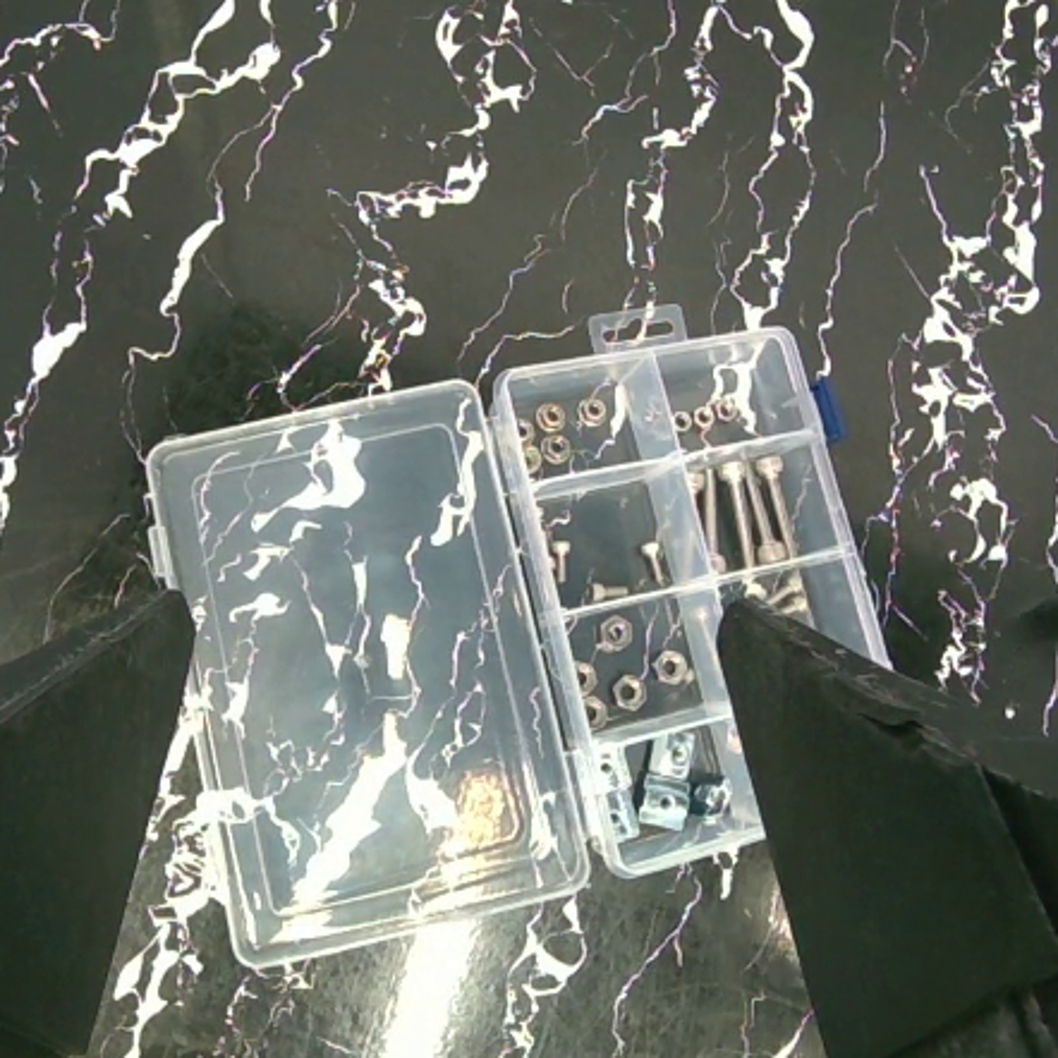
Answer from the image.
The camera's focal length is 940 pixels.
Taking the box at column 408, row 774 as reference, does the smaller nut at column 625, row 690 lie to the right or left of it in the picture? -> right
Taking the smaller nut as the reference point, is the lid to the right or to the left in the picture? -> left
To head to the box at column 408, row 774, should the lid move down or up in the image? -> down
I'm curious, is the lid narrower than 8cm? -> no
